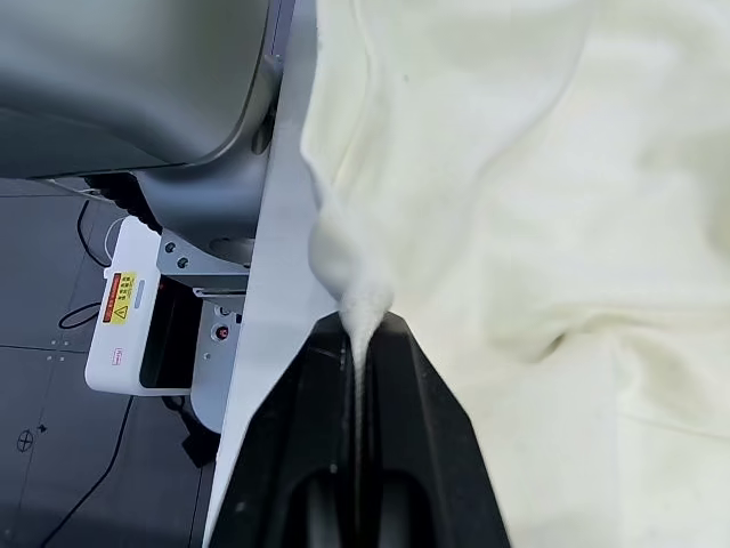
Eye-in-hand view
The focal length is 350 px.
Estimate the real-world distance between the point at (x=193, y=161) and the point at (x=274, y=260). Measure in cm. About 4.8 centimetres
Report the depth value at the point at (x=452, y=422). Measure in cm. About 6.0 centimetres
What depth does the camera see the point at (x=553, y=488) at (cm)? About 9.5 centimetres
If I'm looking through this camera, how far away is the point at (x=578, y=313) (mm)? About 109 millimetres
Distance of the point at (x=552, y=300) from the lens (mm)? About 109 millimetres
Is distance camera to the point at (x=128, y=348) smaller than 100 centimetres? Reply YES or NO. YES
